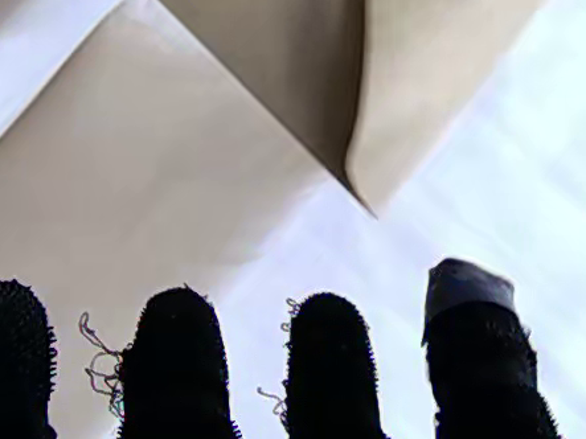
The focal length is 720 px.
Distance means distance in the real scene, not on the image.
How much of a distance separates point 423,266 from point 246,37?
445 millimetres

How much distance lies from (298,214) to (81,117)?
18.5cm

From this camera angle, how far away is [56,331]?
0.57 metres

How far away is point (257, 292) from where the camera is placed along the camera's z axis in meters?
0.57

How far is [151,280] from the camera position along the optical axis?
57.1 cm

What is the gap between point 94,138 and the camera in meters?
0.57

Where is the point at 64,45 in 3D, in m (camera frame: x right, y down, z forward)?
(-0.177, -0.137, 0.570)

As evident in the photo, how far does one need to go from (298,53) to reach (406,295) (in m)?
0.44

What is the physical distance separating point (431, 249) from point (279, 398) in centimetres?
16.7

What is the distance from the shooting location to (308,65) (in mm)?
163

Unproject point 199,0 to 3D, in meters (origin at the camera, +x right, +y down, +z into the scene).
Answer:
(-0.021, -0.049, 0.161)

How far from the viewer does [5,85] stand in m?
0.57

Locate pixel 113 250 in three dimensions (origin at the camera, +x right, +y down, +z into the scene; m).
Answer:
(-0.136, 0.022, 0.573)

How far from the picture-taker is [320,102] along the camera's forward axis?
16.5 centimetres

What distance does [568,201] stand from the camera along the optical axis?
0.59m

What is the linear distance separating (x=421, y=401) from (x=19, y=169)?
361 millimetres

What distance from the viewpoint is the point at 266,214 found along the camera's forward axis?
22.66 inches

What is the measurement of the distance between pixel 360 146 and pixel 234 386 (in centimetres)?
43.4
